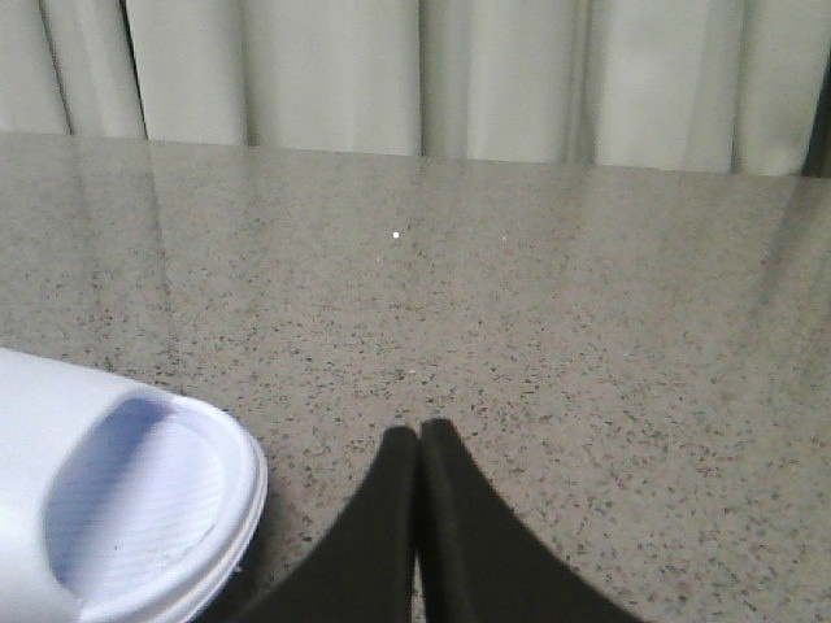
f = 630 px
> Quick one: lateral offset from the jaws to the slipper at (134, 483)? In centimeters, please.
8.5 centimeters to the left
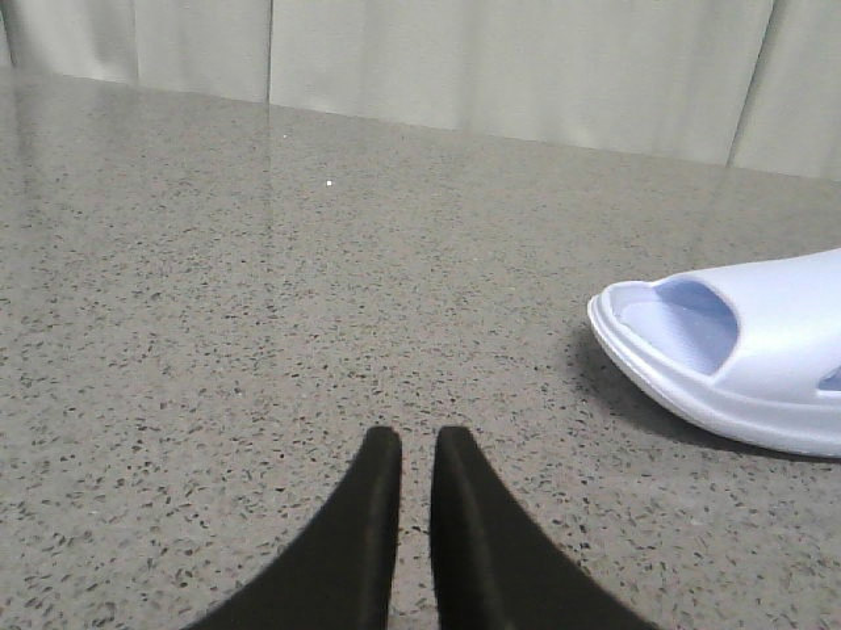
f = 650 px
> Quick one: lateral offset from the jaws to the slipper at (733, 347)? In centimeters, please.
11.9 centimeters to the right
